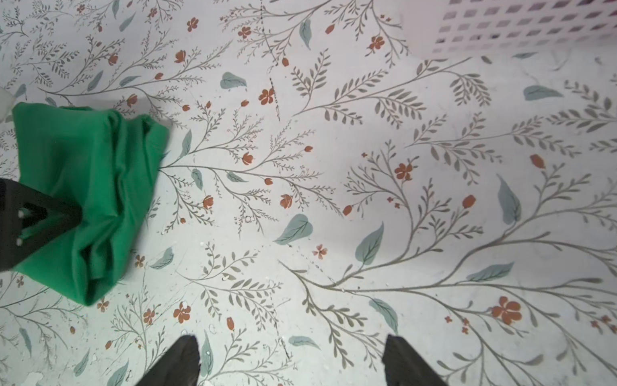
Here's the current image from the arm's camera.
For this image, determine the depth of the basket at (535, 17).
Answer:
16.4cm.
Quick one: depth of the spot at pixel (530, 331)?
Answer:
17.4cm.
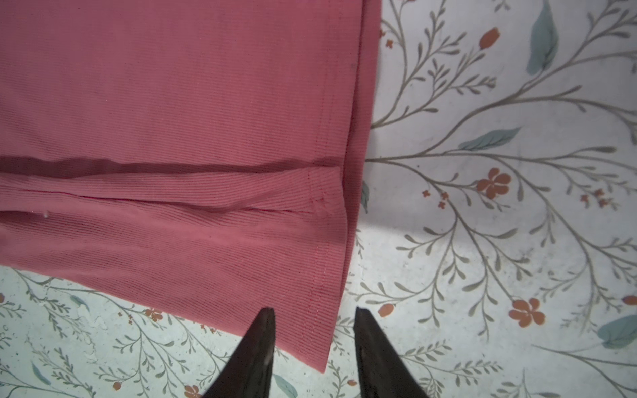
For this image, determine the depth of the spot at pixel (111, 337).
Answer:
19.1cm.
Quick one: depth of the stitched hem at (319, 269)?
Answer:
14.2cm.
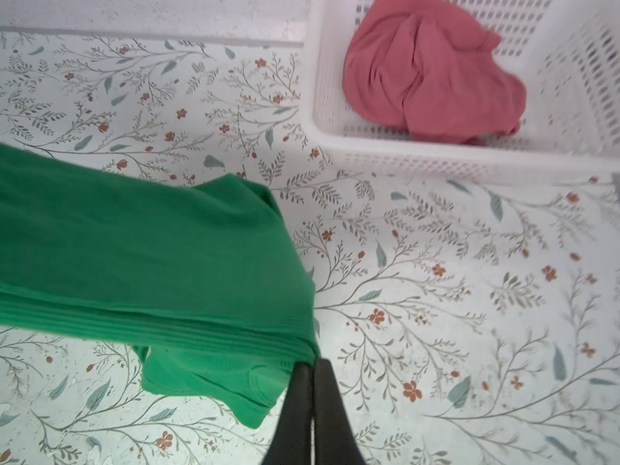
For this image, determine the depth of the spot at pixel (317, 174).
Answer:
35.2cm.
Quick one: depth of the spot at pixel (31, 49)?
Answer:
44.6cm.
